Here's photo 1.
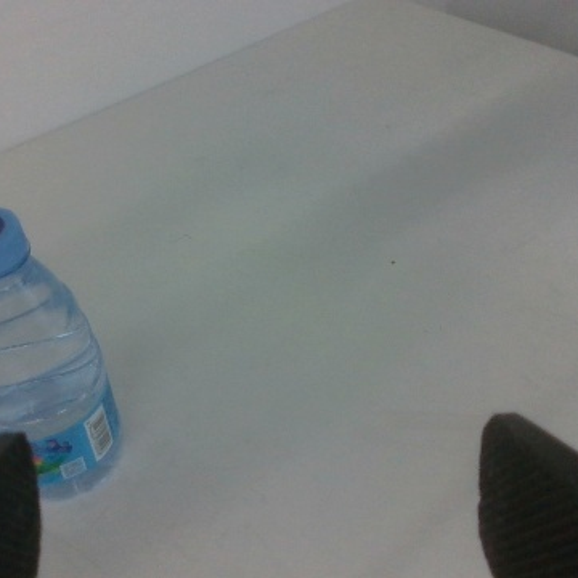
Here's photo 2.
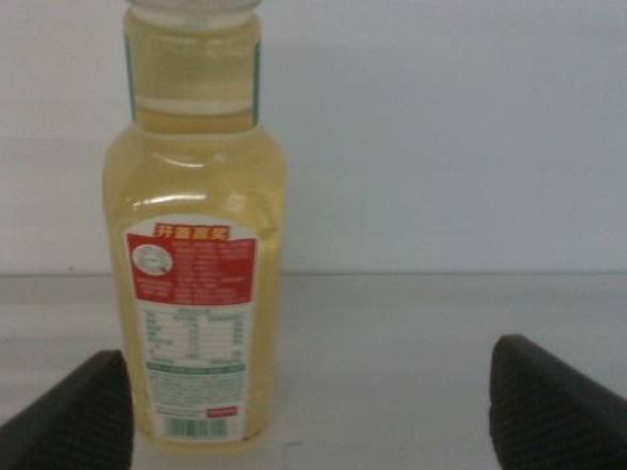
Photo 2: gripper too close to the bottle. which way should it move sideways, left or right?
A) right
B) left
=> A
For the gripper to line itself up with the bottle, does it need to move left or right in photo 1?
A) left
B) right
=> A
